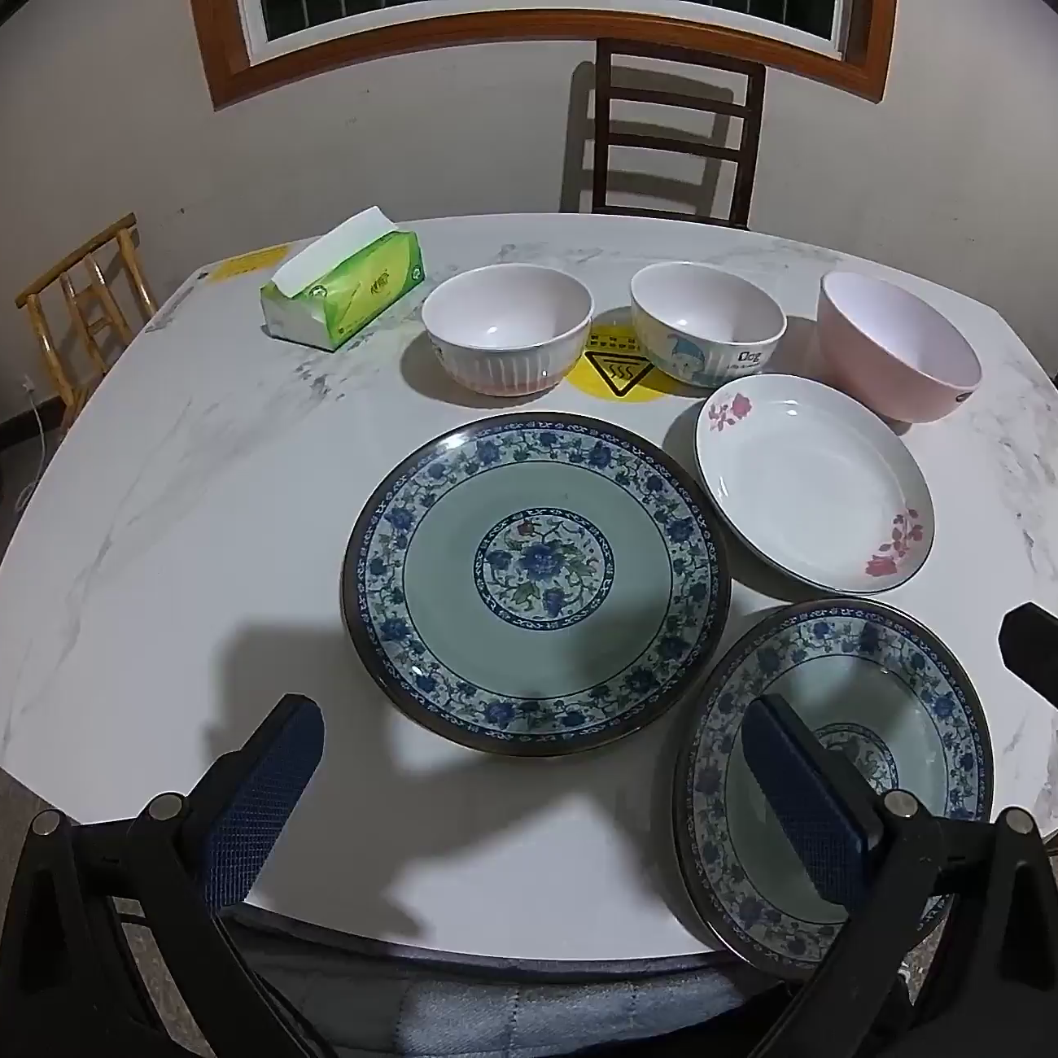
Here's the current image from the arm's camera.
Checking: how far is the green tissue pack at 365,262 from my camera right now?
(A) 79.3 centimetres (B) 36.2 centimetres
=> (B)
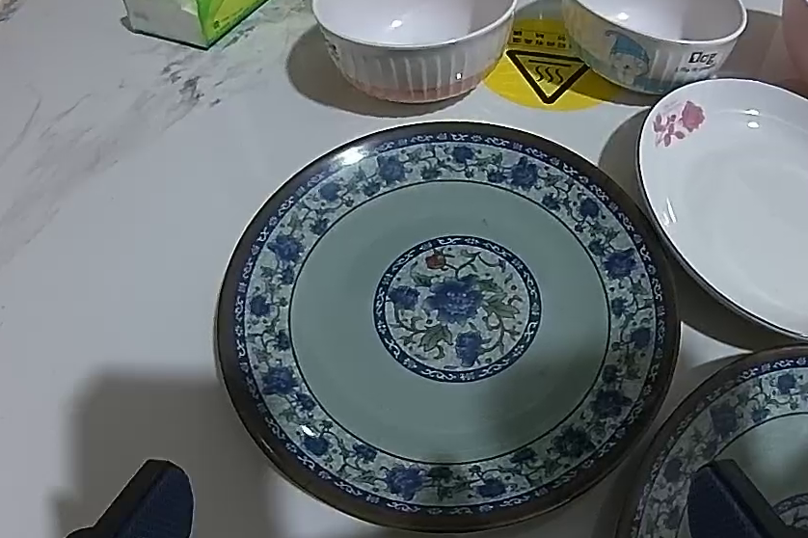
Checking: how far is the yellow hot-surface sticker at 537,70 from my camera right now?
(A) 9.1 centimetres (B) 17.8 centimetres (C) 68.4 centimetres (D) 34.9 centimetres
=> (D)
